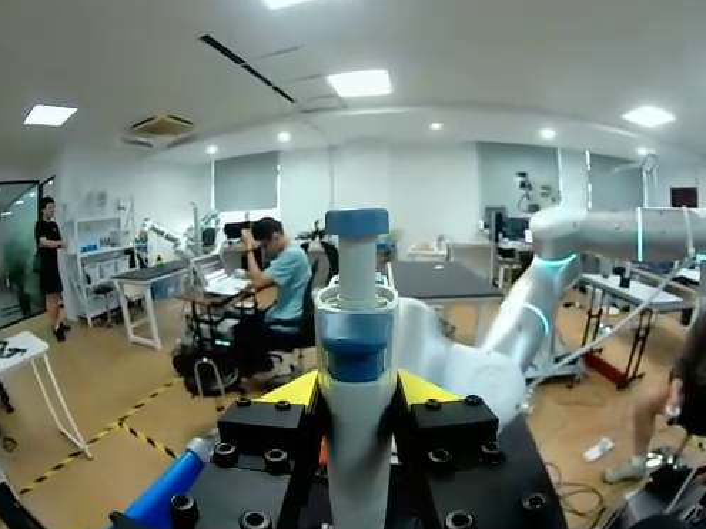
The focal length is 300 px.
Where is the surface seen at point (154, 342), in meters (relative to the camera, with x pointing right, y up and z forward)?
(-2.032, -0.812, 2.558)

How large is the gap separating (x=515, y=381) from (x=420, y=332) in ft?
0.435

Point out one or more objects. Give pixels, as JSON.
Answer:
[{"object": "white-and-blue pipette", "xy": [357, 375]}]

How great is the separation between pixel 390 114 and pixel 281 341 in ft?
10.438

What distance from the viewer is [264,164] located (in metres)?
5.300

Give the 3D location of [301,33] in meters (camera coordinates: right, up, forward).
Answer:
(-0.384, 1.705, 1.739)

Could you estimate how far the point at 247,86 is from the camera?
101.72 inches

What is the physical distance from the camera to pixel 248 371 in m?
2.146

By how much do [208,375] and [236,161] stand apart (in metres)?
5.140

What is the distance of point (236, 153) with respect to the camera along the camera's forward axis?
500.6 cm

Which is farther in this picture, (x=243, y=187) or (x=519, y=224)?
(x=243, y=187)

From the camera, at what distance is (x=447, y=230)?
16.776 feet

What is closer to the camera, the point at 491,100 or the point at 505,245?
the point at 491,100

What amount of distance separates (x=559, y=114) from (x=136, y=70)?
476.9 centimetres

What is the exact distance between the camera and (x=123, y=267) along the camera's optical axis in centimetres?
372.2

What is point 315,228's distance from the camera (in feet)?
15.994

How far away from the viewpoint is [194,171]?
17.842 ft
